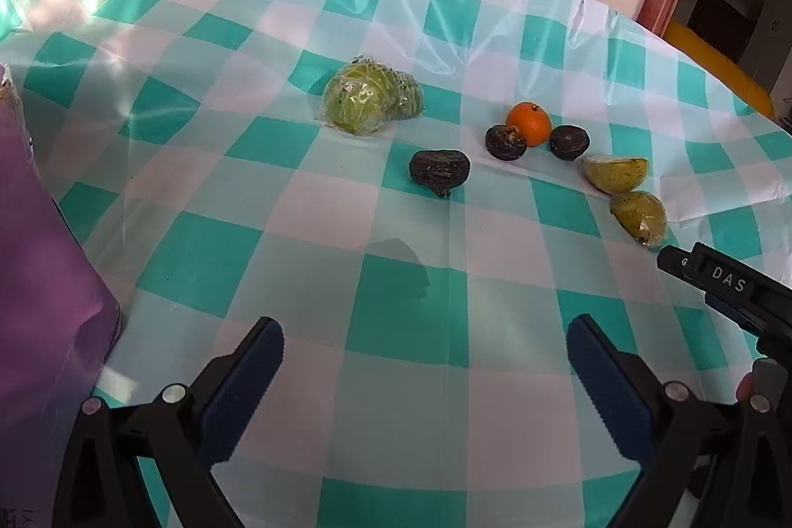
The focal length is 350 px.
How far should the jaws open to grab the dark wrinkled fruit at (438,171)?
1: 9.2 cm
2: 5.8 cm
3: 2.3 cm
4: 3.6 cm
Answer:
4: 3.6 cm
Identify the one closer to the camera: the dark brown round fruit at (569,141) or the dark wrinkled fruit at (438,171).
1: the dark wrinkled fruit
2: the dark brown round fruit
Answer:
1: the dark wrinkled fruit
What's the 3D distance the dark wrinkled fruit at (438,171) to the dark brown round fruit at (569,141)?
1: 16.9 cm
2: 34.1 cm
Answer:
1: 16.9 cm
